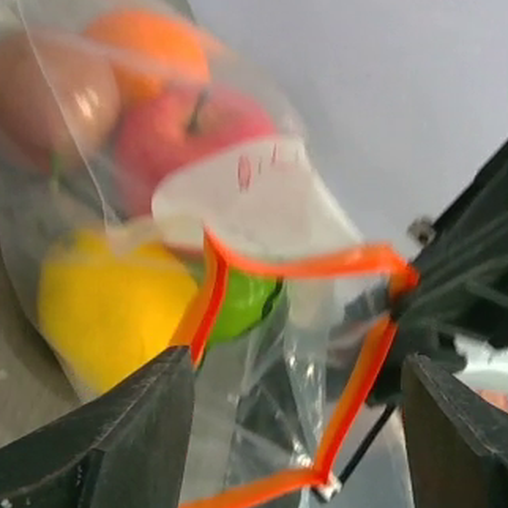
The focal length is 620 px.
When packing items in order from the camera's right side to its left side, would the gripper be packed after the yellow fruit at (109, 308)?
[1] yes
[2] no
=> 2
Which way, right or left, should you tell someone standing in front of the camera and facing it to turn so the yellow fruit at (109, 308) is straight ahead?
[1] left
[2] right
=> 2
